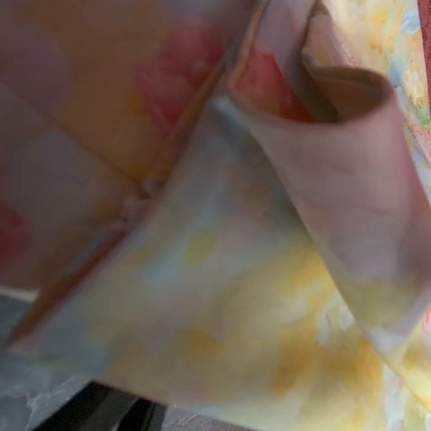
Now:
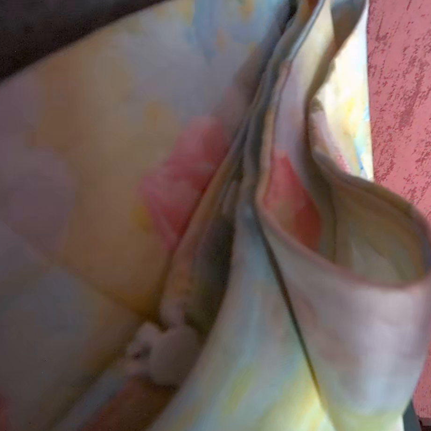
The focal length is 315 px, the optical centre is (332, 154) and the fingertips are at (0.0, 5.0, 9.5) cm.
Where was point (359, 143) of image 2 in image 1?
[400, 60]
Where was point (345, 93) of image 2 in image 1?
[372, 0]
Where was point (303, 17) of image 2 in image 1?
out of view
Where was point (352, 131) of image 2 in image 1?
[387, 45]
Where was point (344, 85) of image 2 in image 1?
out of view
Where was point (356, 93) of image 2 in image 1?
out of view
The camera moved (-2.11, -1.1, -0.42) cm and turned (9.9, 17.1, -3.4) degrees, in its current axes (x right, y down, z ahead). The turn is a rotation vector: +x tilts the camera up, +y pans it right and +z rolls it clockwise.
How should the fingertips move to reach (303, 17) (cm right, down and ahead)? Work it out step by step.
In image 1: out of view, so can't triangulate
Depth by eye ≈ 13.7 cm
Right of the camera ≈ -1.3 cm
Down from the camera ≈ -5.6 cm
From the fingertips = (right, down, depth) - fingertips = (-1.3, -5.6, 13.7) - (0.0, 5.0, 9.5) = (-1.3, -10.6, 4.2) cm
Would the fingertips close on that exact spot? no
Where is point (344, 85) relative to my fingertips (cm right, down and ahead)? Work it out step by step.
In image 1: out of view, so can't triangulate
Depth by eye ≈ 15.8 cm
Right of the camera ≈ 0.6 cm
Down from the camera ≈ -3.3 cm
From the fingertips = (right, down, depth) - fingertips = (0.6, -3.3, 15.8) - (0.0, 5.0, 9.5) = (0.6, -8.3, 6.3) cm
Would the fingertips close on that exact spot? no
